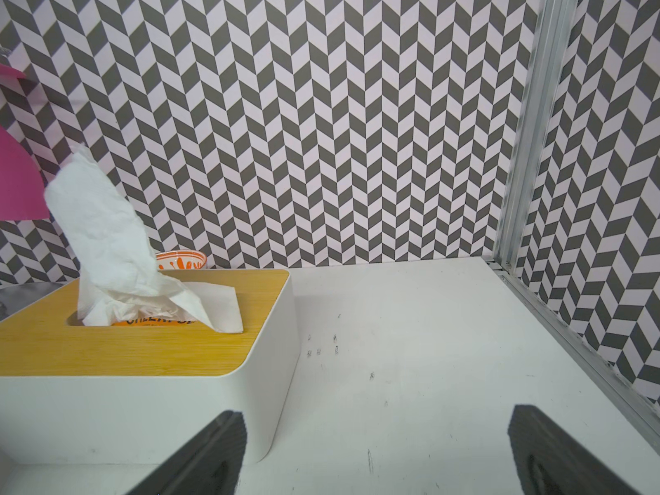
> Camera-to-tissue paper at (107, 232) range? [mm] Roughly is fine.
approx. 184 millimetres
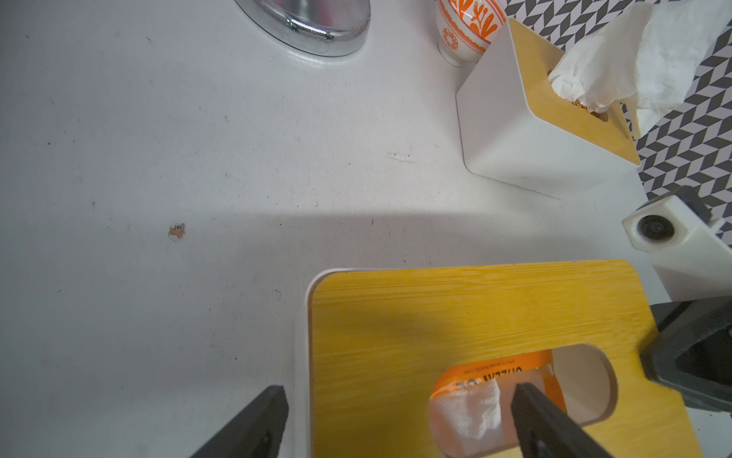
> Camera-to-wooden lid at (455, 317) range? [mm] Roughly is fine.
approx. 133 millimetres
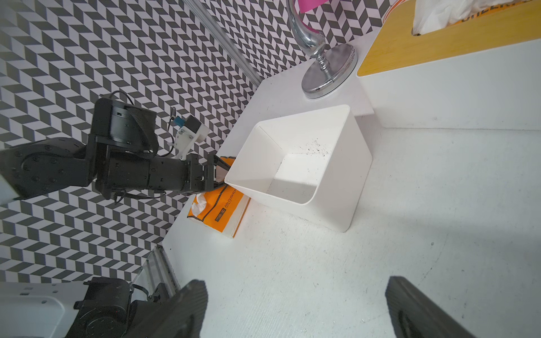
> Camera-to-tub at (337, 205) range? [mm] Roughly is fine.
approx. 222 millimetres
